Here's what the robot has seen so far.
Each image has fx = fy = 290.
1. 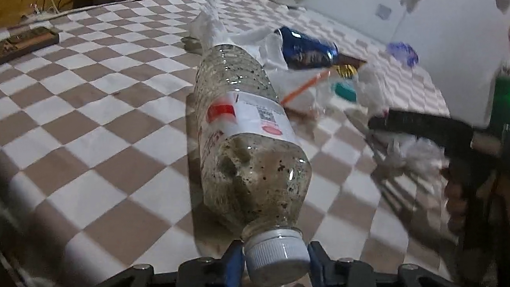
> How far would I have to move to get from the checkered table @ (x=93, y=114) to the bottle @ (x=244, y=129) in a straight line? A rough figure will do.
17cm
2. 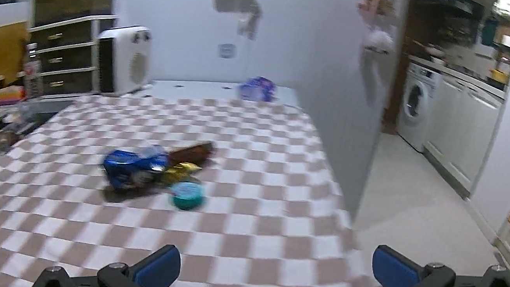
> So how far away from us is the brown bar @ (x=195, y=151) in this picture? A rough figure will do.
47cm
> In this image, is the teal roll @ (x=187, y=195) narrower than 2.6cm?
no
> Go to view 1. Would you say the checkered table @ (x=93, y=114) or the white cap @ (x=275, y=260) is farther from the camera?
the checkered table
